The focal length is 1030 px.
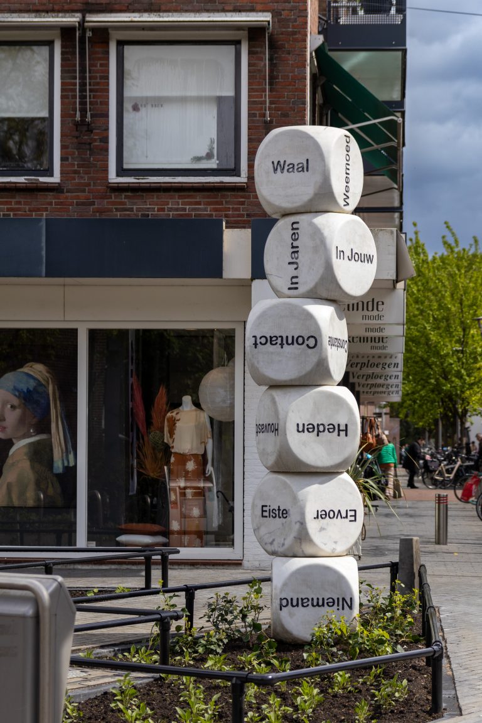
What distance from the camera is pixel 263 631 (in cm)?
764

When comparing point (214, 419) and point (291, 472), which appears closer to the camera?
point (291, 472)

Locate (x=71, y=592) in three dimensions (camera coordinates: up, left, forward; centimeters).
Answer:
(-227, 167, 1014)

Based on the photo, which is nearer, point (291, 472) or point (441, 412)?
point (291, 472)

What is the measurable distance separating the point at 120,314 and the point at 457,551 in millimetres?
6102

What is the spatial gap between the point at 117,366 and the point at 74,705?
25.2 feet

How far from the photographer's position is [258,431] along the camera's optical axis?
7.75 metres

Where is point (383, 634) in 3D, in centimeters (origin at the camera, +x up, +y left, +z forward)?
(-173, -90, 652)

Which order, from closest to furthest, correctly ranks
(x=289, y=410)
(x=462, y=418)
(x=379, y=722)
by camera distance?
1. (x=379, y=722)
2. (x=289, y=410)
3. (x=462, y=418)

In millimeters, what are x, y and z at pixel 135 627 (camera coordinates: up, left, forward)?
(-2243, 893, 8703)

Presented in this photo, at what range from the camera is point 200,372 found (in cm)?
1309

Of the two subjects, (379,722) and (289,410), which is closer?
(379,722)

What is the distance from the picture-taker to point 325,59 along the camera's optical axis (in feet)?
46.6

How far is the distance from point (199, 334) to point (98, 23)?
13.0 feet

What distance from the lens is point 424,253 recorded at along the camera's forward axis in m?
48.9

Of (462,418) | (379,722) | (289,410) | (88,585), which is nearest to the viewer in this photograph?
(379,722)

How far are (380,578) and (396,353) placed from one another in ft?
37.2

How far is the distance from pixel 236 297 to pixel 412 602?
5752 mm

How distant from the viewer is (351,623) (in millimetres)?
7391

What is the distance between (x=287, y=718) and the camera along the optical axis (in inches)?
218

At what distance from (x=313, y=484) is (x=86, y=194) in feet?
20.6

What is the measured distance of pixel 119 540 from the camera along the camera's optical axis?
42.4 feet

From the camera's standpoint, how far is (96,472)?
13.1 metres
